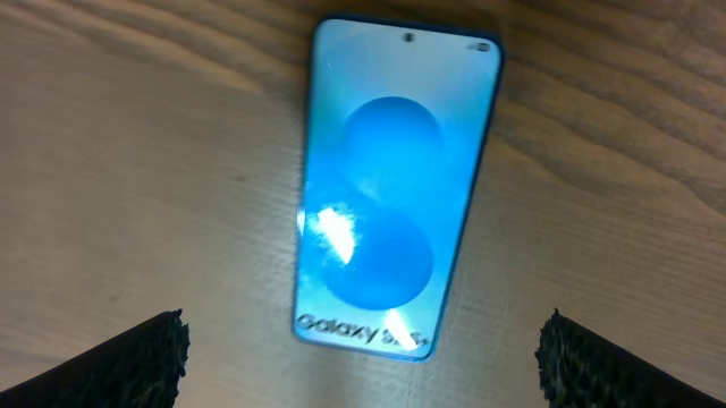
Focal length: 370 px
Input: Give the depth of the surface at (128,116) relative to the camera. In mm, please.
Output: Approximately 168mm.
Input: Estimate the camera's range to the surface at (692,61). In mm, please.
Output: I'd estimate 144mm.
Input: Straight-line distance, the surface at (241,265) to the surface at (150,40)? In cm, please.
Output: I get 11.1cm.
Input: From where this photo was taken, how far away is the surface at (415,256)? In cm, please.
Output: 17.2cm.
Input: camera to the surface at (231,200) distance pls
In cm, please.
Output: Around 17.9cm.
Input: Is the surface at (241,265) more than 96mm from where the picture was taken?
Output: Yes
